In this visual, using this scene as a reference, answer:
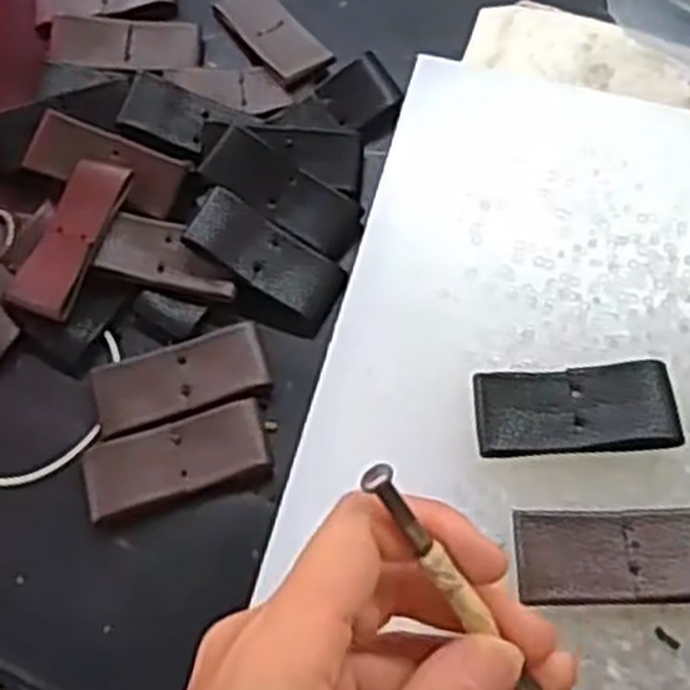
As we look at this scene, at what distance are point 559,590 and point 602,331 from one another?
0.08 meters

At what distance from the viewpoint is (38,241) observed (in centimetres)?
37.4

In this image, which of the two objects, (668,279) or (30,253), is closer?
(668,279)

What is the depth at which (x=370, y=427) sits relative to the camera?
1.034 ft

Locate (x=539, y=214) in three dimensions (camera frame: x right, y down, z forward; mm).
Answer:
(68, -46, 336)

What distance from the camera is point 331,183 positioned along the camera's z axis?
0.38 metres

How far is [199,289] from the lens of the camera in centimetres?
37.3

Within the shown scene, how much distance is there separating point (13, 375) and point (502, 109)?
0.681 ft

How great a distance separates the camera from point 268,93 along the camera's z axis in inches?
15.85

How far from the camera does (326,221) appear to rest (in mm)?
380

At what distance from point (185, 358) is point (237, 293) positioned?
30mm

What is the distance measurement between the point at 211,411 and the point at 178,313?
4.0 cm

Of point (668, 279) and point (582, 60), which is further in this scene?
point (582, 60)

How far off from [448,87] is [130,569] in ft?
0.67

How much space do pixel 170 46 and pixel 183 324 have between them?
130 millimetres

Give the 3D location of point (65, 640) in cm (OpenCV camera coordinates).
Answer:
(-9.1, 9.4, 34.1)

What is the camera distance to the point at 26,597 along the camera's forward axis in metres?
0.34

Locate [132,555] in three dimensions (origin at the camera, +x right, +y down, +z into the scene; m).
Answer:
(-0.072, 0.069, 0.349)

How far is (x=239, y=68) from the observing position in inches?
16.28

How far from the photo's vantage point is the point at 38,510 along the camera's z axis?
1.161ft
